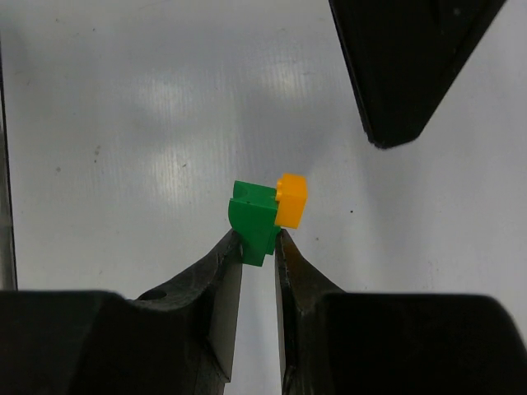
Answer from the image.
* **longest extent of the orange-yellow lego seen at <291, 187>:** 1 in
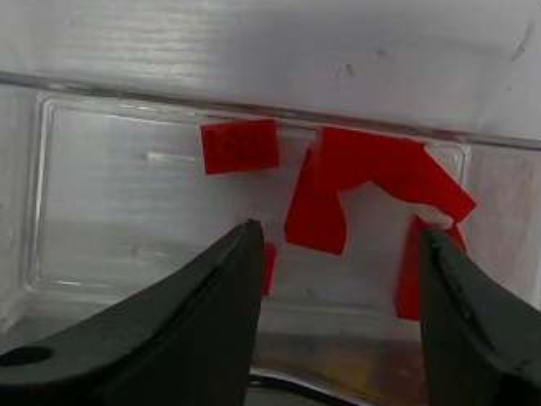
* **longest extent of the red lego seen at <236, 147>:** 1 in
